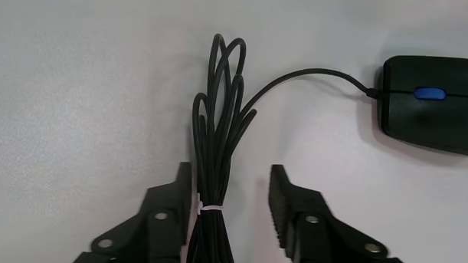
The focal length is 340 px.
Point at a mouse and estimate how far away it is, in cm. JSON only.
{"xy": [453, 103], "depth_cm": 20.6}
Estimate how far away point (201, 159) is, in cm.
18.1
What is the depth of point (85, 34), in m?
0.192
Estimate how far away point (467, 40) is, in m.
0.251
